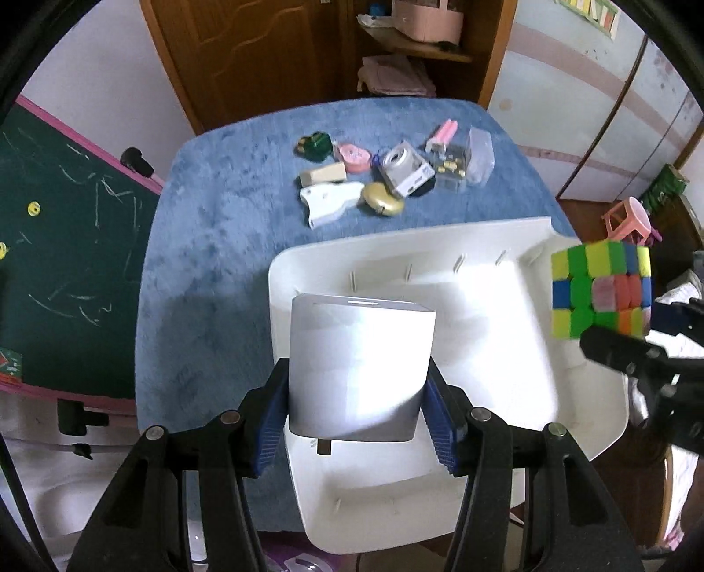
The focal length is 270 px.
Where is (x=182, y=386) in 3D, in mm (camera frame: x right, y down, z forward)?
(-191, 103, 246)

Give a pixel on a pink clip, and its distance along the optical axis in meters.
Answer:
(442, 134), 0.357 meters

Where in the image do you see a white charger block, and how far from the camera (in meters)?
[358, 365], 0.089 meters

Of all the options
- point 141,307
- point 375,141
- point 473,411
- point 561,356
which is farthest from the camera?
point 375,141

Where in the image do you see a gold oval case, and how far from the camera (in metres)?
[383,200], 0.301 metres

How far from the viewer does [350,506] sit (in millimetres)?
195

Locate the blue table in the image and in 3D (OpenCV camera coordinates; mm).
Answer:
(211, 246), at (-182, -61, 311)

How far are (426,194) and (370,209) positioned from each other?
0.081 m

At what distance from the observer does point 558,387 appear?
23.1 cm

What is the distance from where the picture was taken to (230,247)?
1.014 feet

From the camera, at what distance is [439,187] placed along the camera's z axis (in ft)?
1.106

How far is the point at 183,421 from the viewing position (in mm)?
231

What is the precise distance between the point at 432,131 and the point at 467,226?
0.935ft

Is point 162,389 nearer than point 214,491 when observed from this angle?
No

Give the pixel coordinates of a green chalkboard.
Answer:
[53, 229]

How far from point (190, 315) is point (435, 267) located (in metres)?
0.283

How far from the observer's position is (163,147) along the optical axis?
831mm

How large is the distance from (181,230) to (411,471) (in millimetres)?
412

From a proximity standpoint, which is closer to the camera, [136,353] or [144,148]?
[136,353]

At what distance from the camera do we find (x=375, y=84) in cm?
79.9

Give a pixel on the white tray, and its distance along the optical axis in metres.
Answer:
(484, 282), 0.282 metres

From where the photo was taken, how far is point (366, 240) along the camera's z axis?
0.212 metres

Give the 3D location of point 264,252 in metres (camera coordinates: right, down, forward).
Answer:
(-0.104, -0.049, 0.304)
